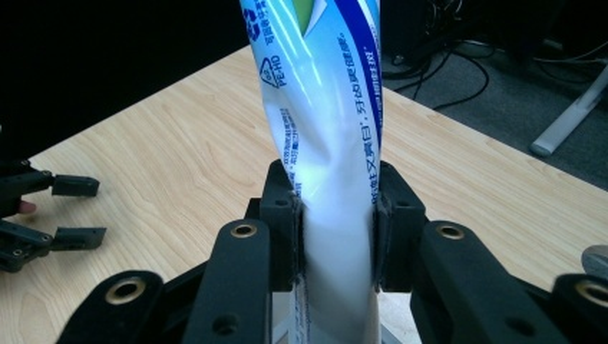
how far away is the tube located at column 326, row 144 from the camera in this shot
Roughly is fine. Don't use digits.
Eight centimetres
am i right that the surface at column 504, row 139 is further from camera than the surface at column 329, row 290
Yes
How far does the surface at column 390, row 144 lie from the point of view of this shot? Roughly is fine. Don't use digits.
Thirty-seven centimetres
